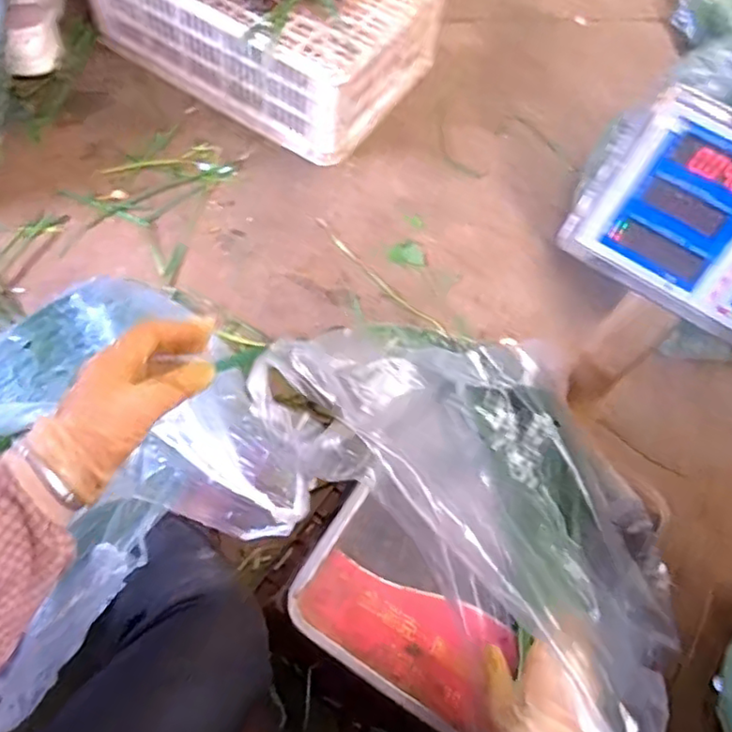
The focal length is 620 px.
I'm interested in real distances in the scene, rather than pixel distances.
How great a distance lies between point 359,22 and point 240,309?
0.536 metres

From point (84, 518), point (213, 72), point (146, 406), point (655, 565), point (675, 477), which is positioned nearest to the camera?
point (146, 406)

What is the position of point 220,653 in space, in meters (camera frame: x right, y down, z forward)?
(-0.103, 0.203, 0.424)

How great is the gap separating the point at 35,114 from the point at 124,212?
0.303 m

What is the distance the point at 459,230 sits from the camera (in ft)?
4.013

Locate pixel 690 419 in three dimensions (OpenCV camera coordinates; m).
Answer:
(0.485, 0.084, 0.974)

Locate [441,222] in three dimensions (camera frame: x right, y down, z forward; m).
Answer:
(0.139, -0.268, 1.201)

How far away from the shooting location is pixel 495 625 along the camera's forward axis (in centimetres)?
57.8

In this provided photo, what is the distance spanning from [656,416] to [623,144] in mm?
574

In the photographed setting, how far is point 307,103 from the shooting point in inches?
42.33

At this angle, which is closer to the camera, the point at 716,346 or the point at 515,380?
the point at 515,380

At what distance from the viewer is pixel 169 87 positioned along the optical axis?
1.169 m

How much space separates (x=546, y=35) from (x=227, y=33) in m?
0.743

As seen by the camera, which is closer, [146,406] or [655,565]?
[146,406]

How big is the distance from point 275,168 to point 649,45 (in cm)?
89.2

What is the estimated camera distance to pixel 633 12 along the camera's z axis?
4.730 feet

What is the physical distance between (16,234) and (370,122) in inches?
25.51

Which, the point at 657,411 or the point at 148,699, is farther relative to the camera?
the point at 657,411

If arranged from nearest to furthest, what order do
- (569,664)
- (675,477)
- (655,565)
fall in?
(569,664) < (655,565) < (675,477)

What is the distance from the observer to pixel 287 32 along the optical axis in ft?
3.348

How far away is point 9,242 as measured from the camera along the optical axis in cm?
98.2

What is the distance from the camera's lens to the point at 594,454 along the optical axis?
2.229ft

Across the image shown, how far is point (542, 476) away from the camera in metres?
0.606
